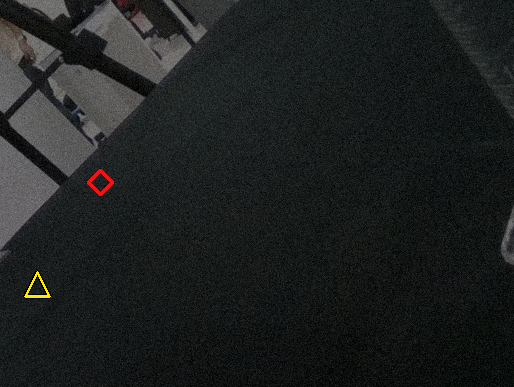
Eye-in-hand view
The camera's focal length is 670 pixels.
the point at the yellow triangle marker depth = 0.435m.
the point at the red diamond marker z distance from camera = 0.544m.
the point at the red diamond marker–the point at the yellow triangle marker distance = 0.130m.
